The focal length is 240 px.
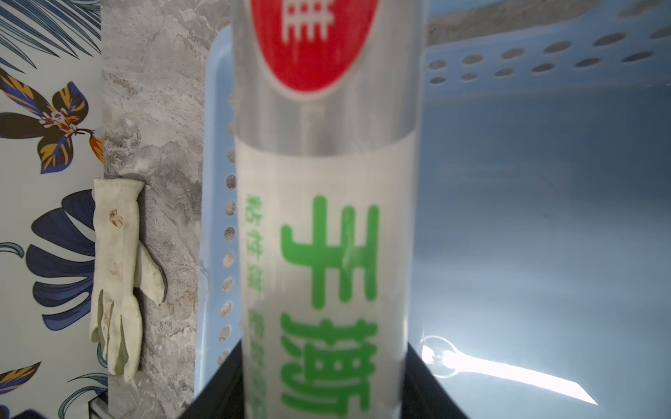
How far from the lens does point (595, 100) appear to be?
11.9cm

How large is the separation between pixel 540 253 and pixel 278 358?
14.9 centimetres

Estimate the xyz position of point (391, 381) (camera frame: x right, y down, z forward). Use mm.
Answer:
(16, 41, 59)

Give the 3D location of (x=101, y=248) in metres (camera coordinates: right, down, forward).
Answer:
(-0.332, 0.058, 0.345)

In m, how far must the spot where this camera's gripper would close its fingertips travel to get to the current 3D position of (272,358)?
0.037

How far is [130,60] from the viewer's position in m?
0.327

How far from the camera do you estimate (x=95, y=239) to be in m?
0.355

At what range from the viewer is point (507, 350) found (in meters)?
0.137

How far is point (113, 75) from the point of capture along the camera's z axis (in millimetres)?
349

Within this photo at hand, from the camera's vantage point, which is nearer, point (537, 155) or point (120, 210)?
point (537, 155)

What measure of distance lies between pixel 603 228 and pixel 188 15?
0.398 metres

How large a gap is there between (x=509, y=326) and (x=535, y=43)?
0.475 feet

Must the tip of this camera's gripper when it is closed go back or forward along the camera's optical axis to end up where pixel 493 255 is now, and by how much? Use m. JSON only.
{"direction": "forward", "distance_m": 0.045}

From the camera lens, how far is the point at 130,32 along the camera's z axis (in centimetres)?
32.8

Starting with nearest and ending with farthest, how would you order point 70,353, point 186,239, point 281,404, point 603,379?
point 281,404
point 603,379
point 186,239
point 70,353

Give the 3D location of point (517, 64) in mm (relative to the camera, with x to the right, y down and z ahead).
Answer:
(105, -73, 129)

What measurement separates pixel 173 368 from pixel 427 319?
30.0 centimetres

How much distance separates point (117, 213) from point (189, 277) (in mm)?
156

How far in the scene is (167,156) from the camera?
0.939 ft

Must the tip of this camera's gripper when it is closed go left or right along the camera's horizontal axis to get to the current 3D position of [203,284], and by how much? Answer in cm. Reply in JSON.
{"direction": "left", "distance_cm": 8.2}

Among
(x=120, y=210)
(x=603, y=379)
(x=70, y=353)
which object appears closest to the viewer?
(x=603, y=379)

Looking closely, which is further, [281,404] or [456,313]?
[456,313]

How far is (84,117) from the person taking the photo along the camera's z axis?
15.36 inches

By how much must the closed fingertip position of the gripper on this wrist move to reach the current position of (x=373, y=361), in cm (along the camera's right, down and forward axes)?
(1.2, -1.1, -3.2)

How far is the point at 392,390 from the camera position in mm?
61

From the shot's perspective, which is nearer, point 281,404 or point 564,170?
point 281,404

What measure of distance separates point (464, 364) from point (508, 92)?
15.5cm
